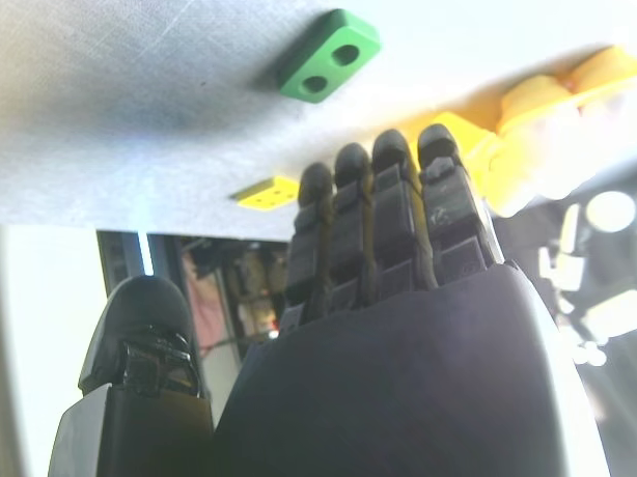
Question: Measure how far the surface at x=4, y=184 and the surface at x=88, y=148 are from each other. Tell me briefly.
Answer: I'd say 5.0 centimeters.

Question: Give me the depth of the surface at x=14, y=69. Tell me briefly.
Answer: I'd estimate 11.2 centimeters.

Question: distance camera the surface at x=268, y=61
Tell me briefly.
Answer: Roughly 13.8 centimeters.

